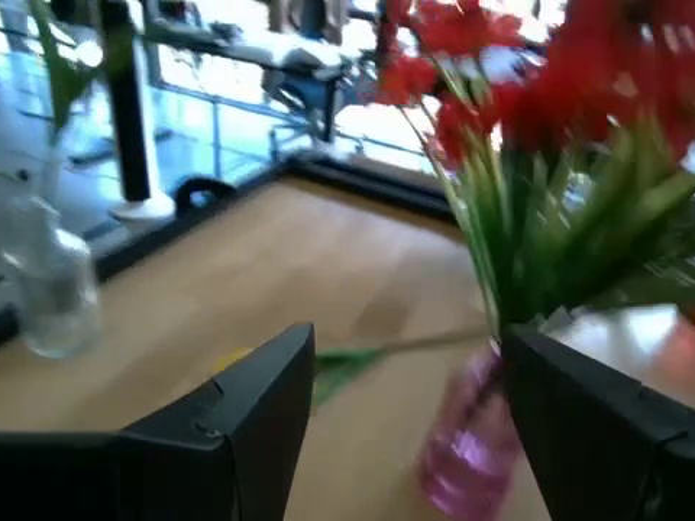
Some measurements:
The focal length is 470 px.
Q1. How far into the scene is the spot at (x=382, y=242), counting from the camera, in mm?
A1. Roughly 635 mm from the viewpoint.

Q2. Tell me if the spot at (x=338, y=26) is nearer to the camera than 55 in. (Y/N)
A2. N

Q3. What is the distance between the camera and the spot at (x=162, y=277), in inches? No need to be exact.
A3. I'd say 20 in.

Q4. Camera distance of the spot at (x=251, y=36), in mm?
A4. Close to 2171 mm.

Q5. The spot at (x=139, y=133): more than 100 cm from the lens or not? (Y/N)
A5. Y

